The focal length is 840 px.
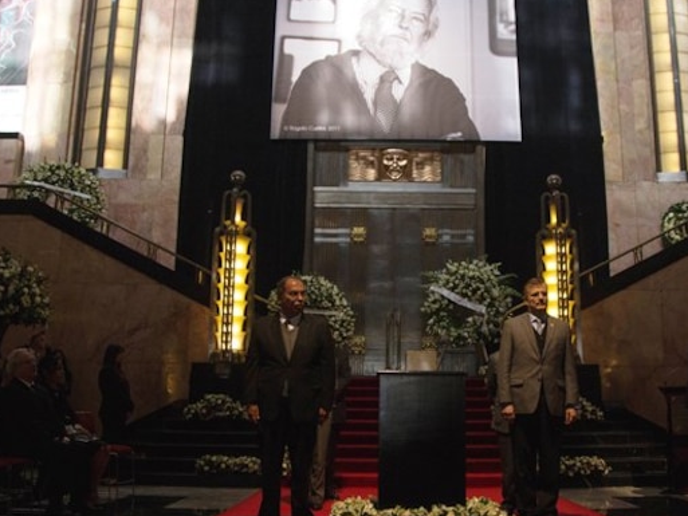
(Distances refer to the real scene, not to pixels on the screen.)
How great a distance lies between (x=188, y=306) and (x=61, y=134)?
608 centimetres

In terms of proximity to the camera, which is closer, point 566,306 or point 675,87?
point 566,306

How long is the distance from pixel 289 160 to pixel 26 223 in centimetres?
591

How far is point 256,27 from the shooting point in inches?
659

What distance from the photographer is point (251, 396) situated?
5317 millimetres

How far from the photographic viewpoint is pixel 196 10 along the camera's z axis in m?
16.9

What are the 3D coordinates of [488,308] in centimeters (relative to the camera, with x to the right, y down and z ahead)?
(210, 74, 1206)

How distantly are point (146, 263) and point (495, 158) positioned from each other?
7.53 m

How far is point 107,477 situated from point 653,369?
7.02 meters

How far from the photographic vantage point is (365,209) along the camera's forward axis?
16482mm

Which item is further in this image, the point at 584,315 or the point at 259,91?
the point at 259,91

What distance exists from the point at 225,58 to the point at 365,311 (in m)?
5.62

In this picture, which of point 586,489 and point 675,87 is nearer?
point 586,489

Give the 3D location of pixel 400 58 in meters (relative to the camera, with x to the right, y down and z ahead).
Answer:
(1.06, -3.75, 15.79)

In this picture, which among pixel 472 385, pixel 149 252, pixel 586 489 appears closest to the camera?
pixel 586 489

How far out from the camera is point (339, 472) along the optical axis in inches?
355

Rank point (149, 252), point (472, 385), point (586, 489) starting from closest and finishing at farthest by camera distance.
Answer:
point (586, 489) < point (472, 385) < point (149, 252)

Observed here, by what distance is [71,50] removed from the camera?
16635mm

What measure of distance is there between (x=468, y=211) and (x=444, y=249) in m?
0.93

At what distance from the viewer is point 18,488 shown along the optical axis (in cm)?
747

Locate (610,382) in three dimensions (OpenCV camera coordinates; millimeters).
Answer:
(3702, 1730, 11453)

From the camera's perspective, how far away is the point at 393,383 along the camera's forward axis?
554cm

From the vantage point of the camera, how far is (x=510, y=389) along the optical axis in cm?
551
